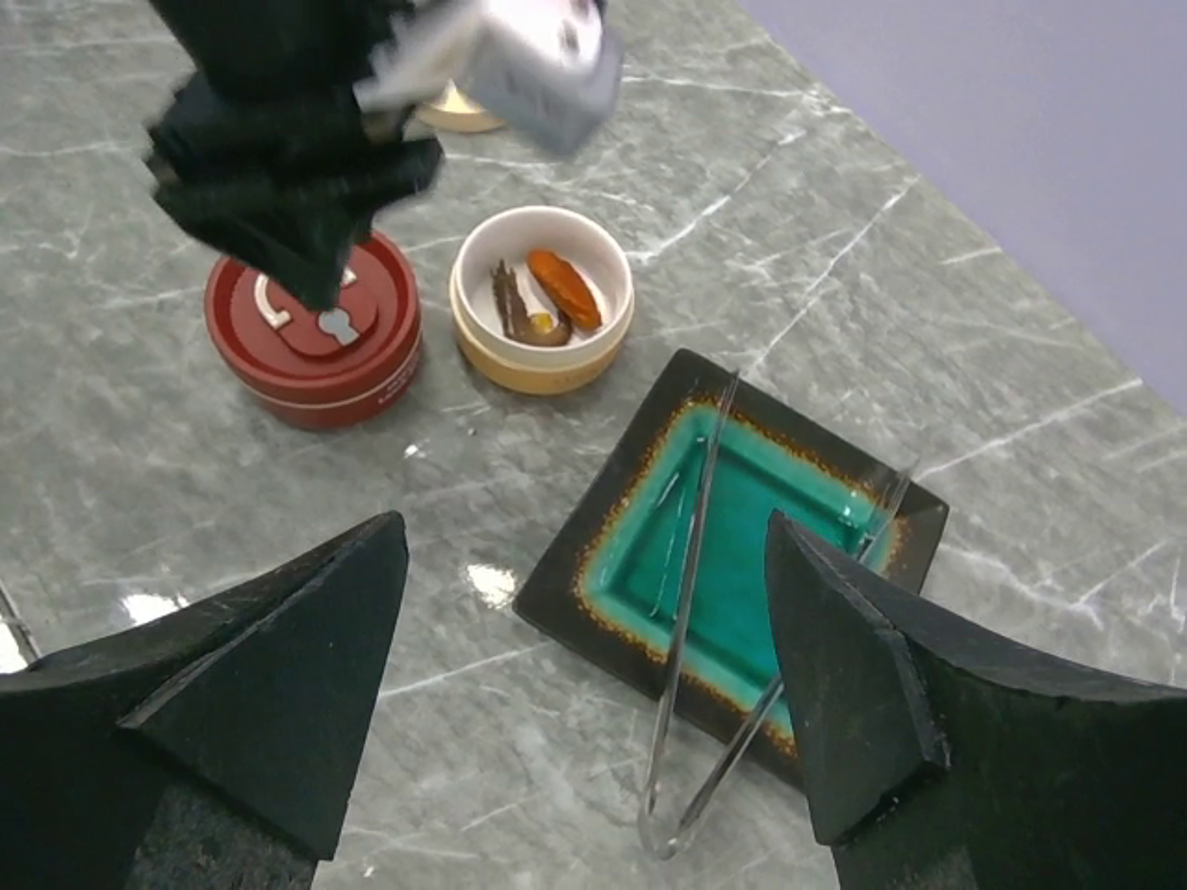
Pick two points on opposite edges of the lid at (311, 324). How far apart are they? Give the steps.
True span ~ 11.0 cm
Opposite edges: (213, 340), (418, 307)
Span in pixels = sqrt((418 - 213)**2 + (340 - 307)**2) = 208 px
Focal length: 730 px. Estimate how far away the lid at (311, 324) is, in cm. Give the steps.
Depth = focal length * true span / span in pixels = 730 * 11.0 / 208 = 38.6 cm
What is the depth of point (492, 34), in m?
0.197
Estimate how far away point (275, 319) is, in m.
0.403
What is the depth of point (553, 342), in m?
0.476
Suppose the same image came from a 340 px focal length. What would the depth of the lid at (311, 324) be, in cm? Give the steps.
Depth = focal length * true span / span in pixels = 340 * 11.0 / 208 = 18.0 cm
